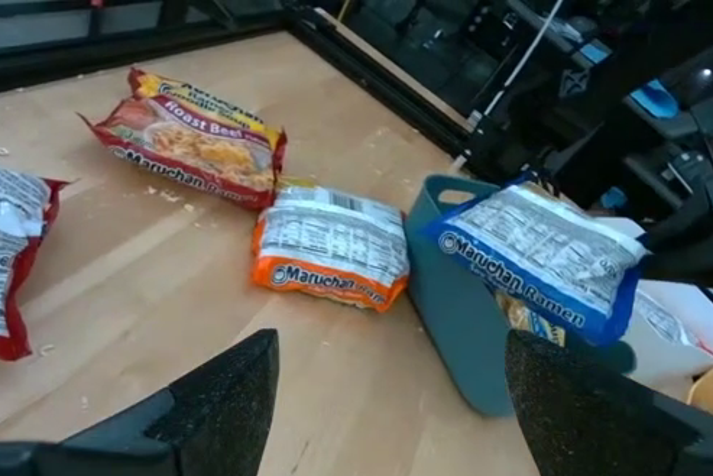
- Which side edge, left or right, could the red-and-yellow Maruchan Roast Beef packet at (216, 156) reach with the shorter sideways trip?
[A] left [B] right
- [A]
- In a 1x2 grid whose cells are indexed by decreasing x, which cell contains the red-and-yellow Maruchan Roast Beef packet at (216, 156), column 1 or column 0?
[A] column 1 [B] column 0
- [A]
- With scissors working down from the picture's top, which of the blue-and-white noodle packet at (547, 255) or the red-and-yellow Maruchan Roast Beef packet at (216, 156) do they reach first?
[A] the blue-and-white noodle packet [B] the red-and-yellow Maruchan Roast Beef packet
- [B]
